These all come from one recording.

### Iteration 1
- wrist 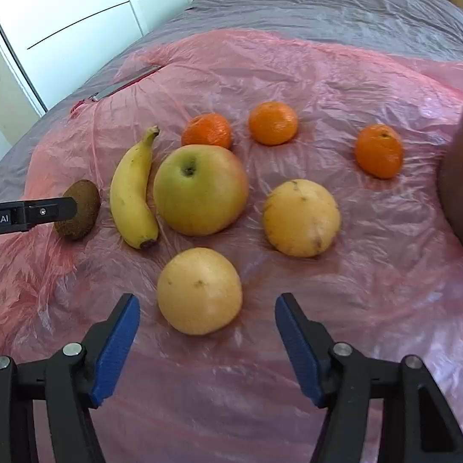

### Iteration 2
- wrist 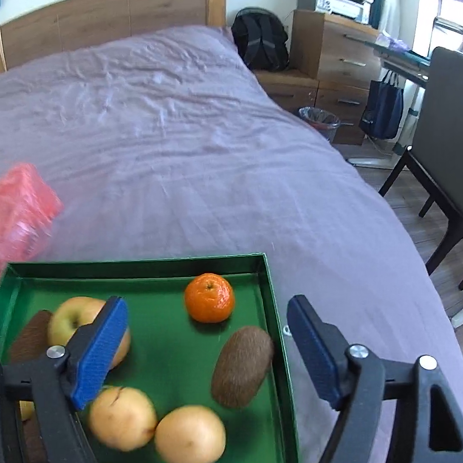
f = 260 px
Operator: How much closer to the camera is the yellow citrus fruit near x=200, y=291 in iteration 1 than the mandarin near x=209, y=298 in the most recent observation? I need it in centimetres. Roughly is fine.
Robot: 8
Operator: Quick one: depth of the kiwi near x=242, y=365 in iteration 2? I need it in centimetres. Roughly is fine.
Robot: 17
